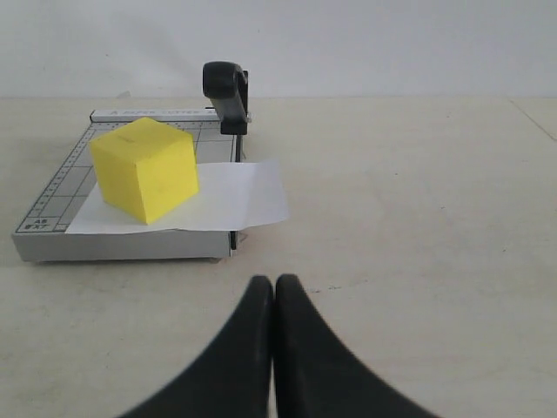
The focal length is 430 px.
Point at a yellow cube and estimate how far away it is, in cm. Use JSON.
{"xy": [144, 160], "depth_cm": 33.6}
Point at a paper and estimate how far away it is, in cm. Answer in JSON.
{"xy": [240, 196], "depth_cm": 39.8}
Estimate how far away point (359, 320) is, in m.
0.33
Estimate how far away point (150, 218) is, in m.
0.36
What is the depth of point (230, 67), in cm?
22.6
